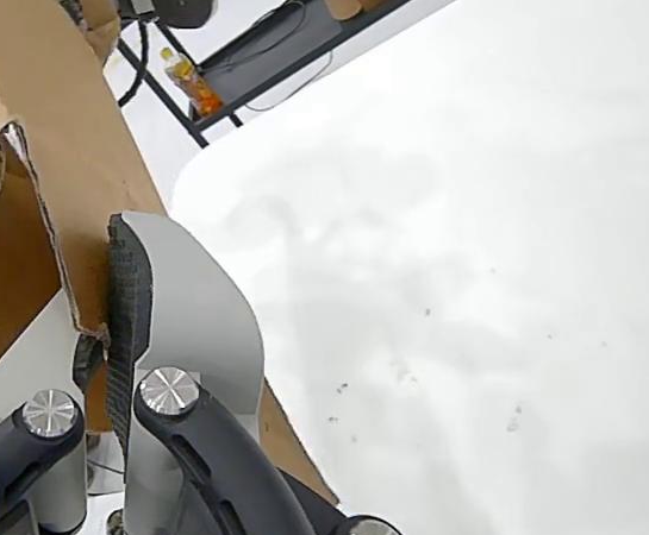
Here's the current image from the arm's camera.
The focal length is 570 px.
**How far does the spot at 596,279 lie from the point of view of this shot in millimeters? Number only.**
332

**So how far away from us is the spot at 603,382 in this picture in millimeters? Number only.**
300

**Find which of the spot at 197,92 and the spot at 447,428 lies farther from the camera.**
spot at 197,92

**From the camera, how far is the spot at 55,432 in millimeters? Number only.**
73

